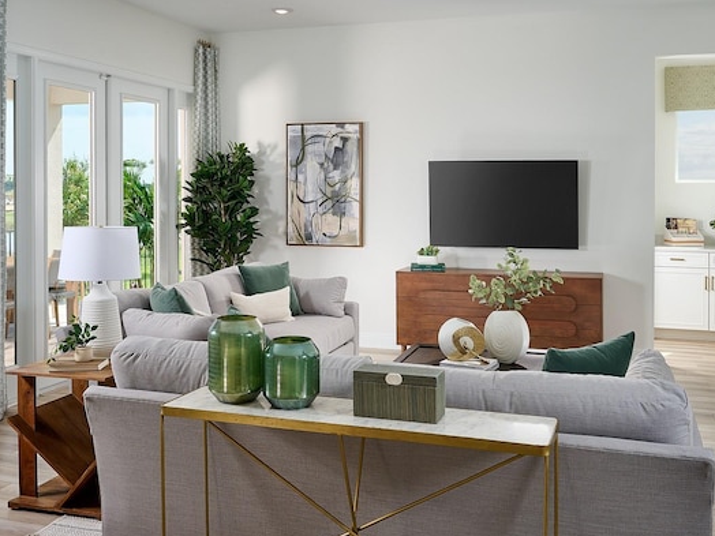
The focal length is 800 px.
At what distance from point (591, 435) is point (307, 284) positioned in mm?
3778

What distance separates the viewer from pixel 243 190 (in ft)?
23.2

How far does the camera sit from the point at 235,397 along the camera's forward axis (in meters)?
2.33

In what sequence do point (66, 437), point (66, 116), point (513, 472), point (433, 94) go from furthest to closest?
point (433, 94) → point (66, 116) → point (66, 437) → point (513, 472)

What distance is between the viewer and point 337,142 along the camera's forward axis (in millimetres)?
7087

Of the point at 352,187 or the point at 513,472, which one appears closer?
the point at 513,472

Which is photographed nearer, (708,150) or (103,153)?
(103,153)

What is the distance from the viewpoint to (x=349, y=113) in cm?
707

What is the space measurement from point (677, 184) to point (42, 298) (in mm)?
5799

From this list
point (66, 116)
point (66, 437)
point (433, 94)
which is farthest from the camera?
point (433, 94)

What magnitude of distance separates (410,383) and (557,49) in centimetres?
503

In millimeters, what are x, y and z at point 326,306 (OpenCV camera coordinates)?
(-221, 276, 5802)

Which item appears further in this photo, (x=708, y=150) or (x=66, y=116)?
(x=708, y=150)

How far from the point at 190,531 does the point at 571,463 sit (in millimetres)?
1313

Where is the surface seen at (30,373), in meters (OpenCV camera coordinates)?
(-1.38, 0.45, 3.43)

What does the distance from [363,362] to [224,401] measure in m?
0.45

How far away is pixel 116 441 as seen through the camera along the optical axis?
2.79 m

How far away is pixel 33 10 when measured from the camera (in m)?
5.33

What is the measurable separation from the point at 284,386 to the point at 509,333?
6.63 feet

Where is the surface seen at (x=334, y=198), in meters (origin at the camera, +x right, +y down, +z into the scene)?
(-0.20, -0.62, 7.15)

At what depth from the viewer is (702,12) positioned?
6126mm

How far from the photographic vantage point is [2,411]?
15.8ft

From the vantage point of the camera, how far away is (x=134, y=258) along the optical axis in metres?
3.90
